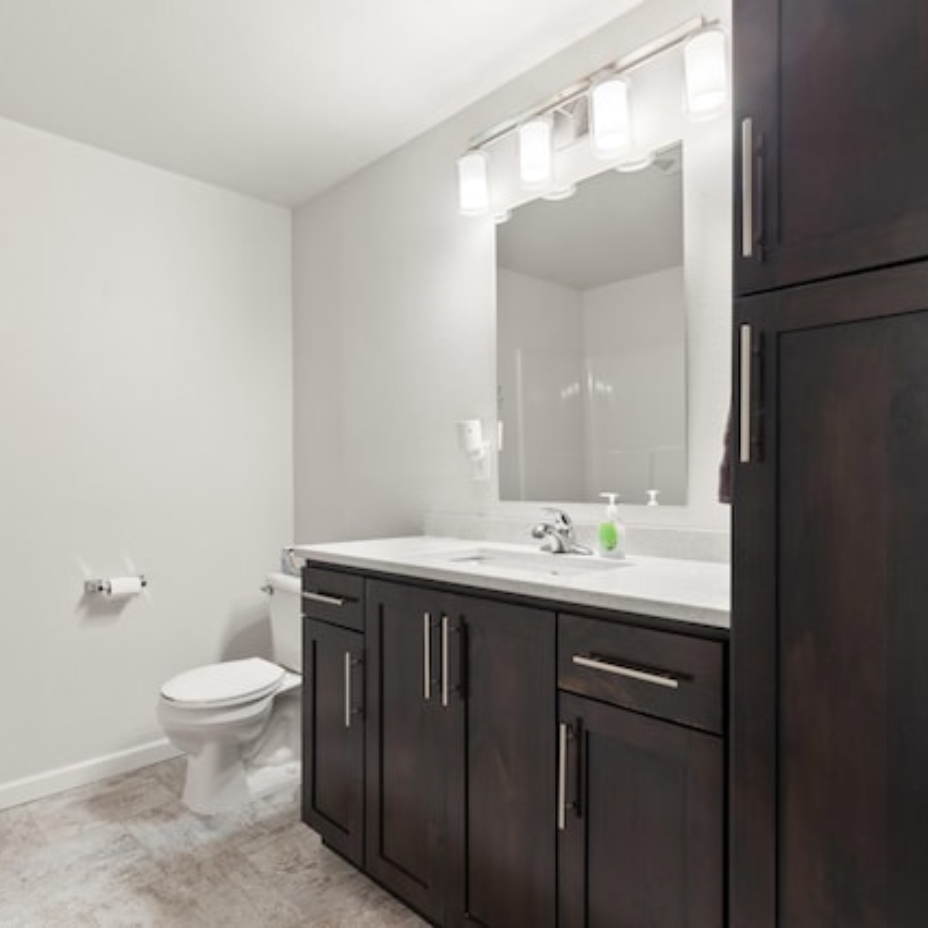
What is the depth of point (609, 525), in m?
1.89
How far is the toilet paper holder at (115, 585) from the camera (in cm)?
263.3
